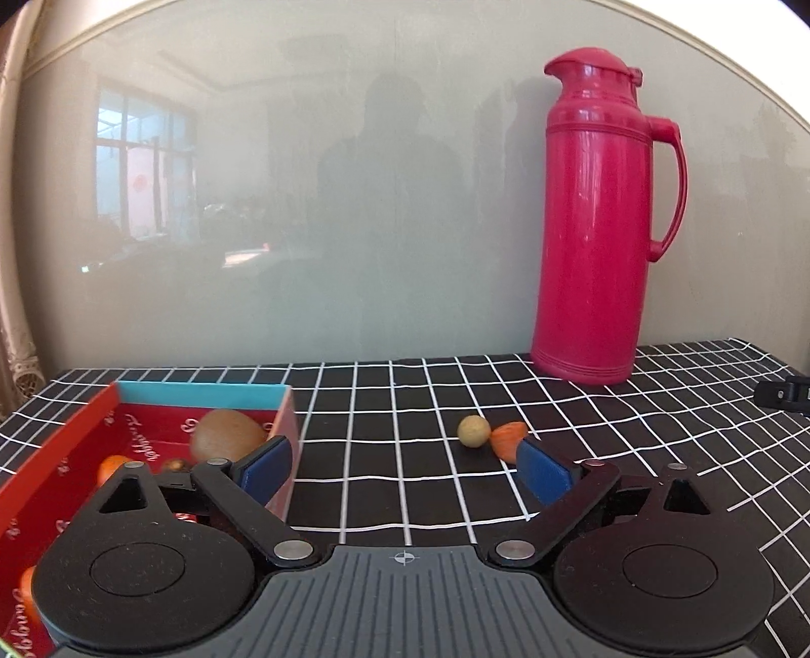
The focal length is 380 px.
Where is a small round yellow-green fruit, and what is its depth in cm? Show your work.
Position in the image: (474, 432)
Endpoints: (457, 426), (489, 437)
Apparent size = √((489 − 457)² + (437 − 426)²) = 34 px
True size ≈ 2.6 cm
Depth = focal length × true size / apparent size = 380 × 2.6 / 34 = 29.1 cm
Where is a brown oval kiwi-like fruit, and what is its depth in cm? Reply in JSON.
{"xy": [228, 437], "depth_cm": 22.8}
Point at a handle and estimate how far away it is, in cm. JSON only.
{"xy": [681, 186], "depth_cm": 31.1}
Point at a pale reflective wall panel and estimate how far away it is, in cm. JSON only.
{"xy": [304, 203], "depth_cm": 41.9}
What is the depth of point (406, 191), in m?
0.42
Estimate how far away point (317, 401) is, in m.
0.36
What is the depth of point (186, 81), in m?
0.34
